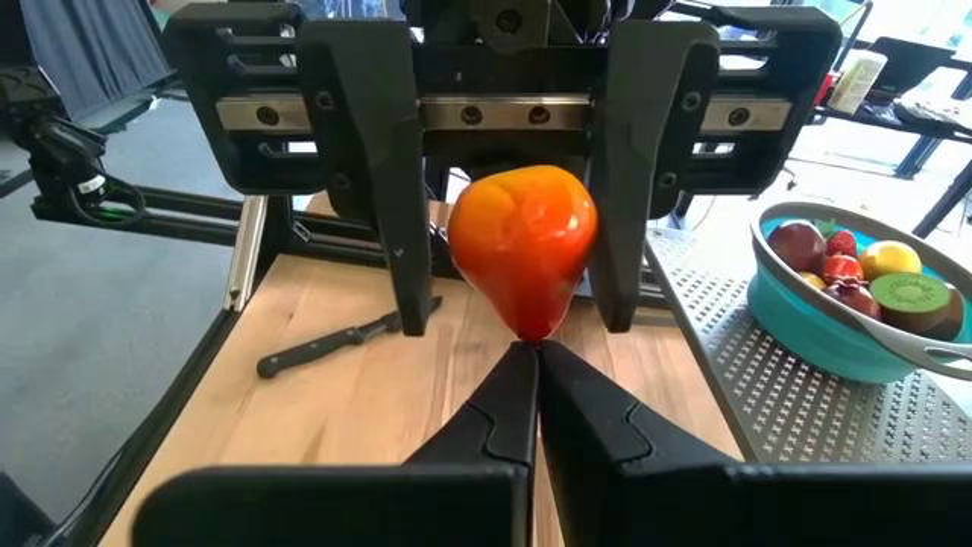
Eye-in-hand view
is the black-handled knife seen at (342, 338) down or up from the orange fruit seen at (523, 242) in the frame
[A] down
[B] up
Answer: [A]
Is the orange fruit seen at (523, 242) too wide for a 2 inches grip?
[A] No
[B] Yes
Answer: [A]
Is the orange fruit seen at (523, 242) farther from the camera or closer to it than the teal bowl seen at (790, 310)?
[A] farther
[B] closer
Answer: [B]
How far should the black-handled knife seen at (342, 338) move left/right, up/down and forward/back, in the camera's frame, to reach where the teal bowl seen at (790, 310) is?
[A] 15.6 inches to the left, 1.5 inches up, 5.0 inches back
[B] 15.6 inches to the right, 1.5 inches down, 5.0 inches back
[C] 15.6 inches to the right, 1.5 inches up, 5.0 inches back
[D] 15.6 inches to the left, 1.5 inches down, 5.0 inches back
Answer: [C]
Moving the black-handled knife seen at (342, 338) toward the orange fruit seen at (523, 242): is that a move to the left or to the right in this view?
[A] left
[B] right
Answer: [B]
